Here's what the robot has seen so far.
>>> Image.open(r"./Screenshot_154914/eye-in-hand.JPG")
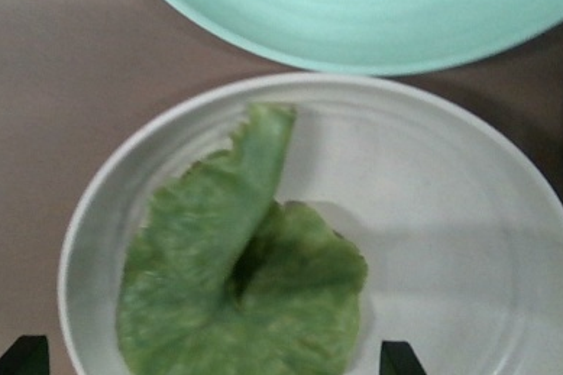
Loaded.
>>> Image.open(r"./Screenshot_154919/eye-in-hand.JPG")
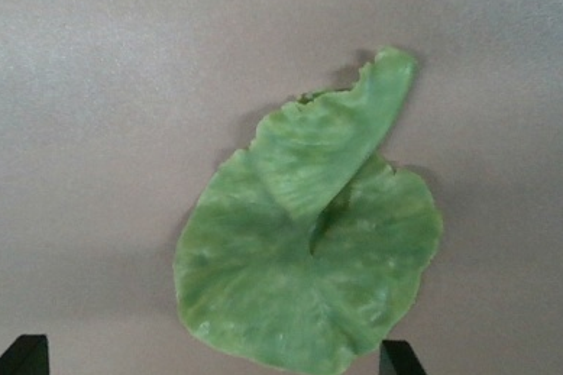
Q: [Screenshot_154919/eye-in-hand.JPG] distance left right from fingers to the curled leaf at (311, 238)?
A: Right 3.6 centimeters
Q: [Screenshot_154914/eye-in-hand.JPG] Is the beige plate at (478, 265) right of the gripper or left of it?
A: Right
